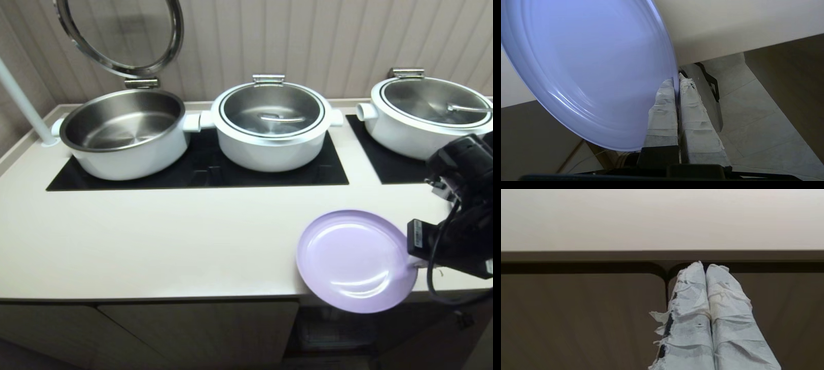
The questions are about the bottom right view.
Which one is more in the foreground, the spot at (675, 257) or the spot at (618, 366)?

the spot at (675, 257)

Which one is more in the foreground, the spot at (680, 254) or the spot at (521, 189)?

the spot at (680, 254)

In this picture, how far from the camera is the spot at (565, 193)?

around 15.9 in

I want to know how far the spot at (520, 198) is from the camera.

around 15.8 in

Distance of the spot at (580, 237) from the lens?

around 14.2 in

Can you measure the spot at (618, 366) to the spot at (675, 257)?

around 11.5 in

